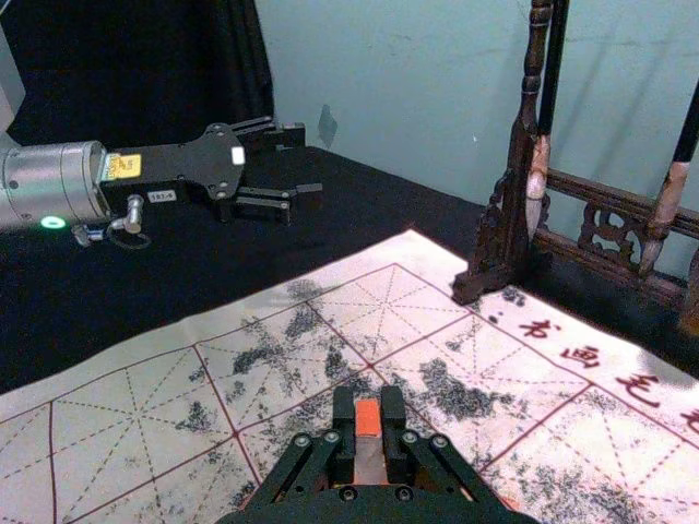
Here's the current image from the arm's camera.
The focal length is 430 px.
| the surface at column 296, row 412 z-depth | 273 mm |
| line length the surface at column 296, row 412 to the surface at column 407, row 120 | 429 mm |
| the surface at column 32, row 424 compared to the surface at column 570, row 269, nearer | the surface at column 32, row 424 |
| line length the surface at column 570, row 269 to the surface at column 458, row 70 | 254 mm |
